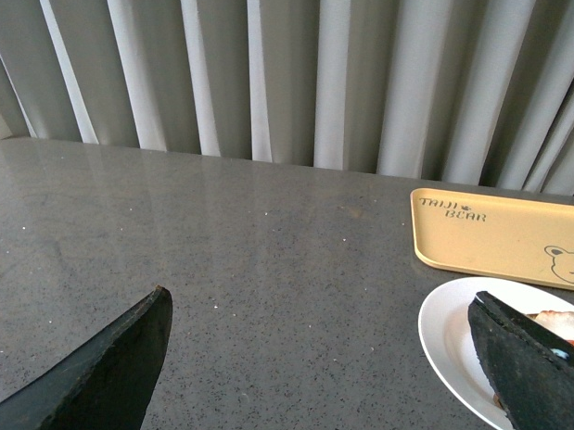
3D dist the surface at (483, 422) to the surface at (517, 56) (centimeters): 53
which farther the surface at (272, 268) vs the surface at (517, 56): surface at (517, 56)
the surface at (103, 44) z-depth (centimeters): 74
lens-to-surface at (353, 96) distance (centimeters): 67
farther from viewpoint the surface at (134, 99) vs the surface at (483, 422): surface at (134, 99)
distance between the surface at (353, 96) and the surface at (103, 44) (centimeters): 51
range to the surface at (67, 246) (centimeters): 52
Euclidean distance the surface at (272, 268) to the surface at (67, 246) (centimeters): 30
